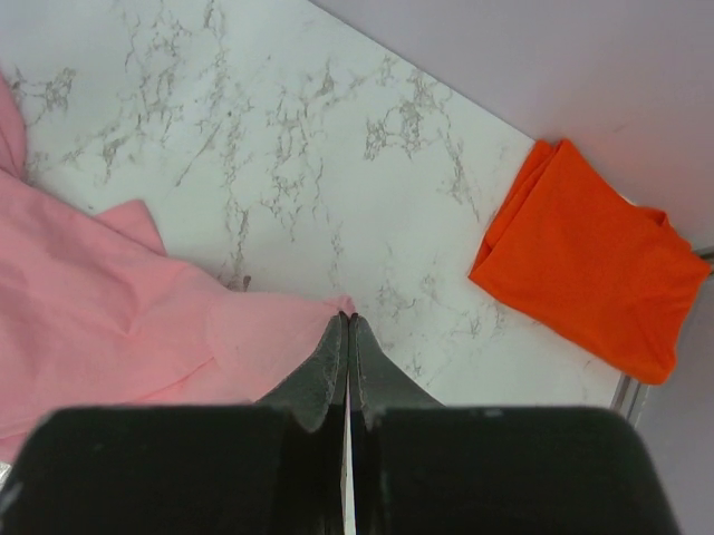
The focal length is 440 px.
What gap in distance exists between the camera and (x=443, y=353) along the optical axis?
44.8cm

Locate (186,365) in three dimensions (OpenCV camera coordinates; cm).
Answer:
(-15.0, 8.6, 38.8)

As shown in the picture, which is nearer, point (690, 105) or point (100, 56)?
point (690, 105)

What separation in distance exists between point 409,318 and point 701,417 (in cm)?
32.1

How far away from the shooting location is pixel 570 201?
1.565ft

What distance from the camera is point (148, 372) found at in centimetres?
39.3

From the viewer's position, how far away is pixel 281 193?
452 millimetres

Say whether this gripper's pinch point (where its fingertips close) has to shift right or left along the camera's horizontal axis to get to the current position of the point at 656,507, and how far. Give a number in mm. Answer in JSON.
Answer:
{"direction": "right", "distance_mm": 22}

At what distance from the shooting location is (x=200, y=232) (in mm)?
429

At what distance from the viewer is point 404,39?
0.486 metres

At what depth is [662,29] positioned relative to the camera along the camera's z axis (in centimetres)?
34.6

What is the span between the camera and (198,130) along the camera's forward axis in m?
0.449

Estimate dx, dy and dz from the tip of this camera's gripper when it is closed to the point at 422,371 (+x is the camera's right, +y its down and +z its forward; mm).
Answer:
(70, 84, 292)

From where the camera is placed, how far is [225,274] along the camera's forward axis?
42.5 cm

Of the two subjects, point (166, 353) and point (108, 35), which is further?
point (108, 35)

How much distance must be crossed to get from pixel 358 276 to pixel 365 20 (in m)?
0.292

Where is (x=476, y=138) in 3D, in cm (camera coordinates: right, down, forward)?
(14.2, -15.1, 50.7)

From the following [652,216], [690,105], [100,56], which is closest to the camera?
[690,105]

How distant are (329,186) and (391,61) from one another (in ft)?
0.575

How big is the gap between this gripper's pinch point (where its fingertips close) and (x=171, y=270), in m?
0.312

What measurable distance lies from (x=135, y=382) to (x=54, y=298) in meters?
0.105

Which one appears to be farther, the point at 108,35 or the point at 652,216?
the point at 652,216

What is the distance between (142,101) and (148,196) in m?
0.104

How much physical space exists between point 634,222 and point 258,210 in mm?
419

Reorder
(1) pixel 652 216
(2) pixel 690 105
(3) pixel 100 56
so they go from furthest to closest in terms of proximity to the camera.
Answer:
(1) pixel 652 216, (3) pixel 100 56, (2) pixel 690 105

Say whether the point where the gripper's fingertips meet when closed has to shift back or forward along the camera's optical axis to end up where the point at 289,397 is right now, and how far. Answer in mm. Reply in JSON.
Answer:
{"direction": "back", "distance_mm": 67}

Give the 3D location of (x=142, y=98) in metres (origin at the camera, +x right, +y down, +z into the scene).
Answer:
(-0.219, -0.175, 0.445)
